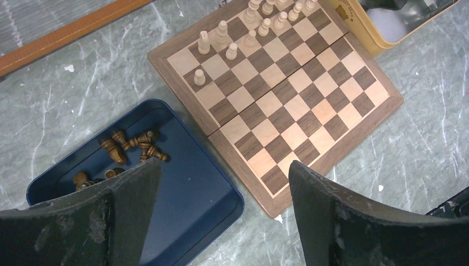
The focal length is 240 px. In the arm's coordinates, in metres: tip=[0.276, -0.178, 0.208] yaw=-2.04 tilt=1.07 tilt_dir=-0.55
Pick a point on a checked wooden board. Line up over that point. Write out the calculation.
Checked wooden board: at (290, 102)
Spot straight below the gripper: (208, 170)
Error right in the image ≈ 0.116 m
Error up in the image ≈ 0.099 m
Image right, in the arm's axes = (cos(yaw), sin(yaw)) = (cos(-2.04), sin(-2.04)) = (-0.452, -0.892)
Image up, in the arm's axes = (-sin(yaw), cos(yaw)) = (0.892, -0.452)
Move = error right × image right + error up × image up = 0.116 × (-0.452, -0.892) + 0.099 × (0.892, -0.452) = (0.036, -0.148) m
New position = tip + move = (0.276, -0.178) + (0.036, -0.148) = (0.312, -0.326) m
Distance to move = √(0.036² + (-0.148)²) = 0.152 m
Already lined up (within 0.02 m)? 0.152 ≥ 0.02, so no
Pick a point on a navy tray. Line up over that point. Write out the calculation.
Navy tray: at (199, 206)
Spot straight below the gripper: (208, 170)
Error right in the image ≈ -0.010 m
Error up in the image ≈ -0.050 m
Image right, in the arm's axes = (cos(yaw), sin(yaw)) = (cos(-2.04), sin(-2.04)) = (-0.452, -0.892)
Image up, in the arm's axes = (-sin(yaw), cos(yaw)) = (0.892, -0.452)
Move = error right × image right + error up × image up = -0.010 × (-0.452, -0.892) + (-0.050) × (0.892, -0.452) = (-0.040, 0.032) m
New position = tip + move = (0.276, -0.178) + (-0.040, 0.032) = (0.236, -0.146) m
Distance to move = √((-0.040)² + 0.032²) = 0.051 m
Already lined up (within 0.02 m)? 0.051 ≥ 0.02, so no
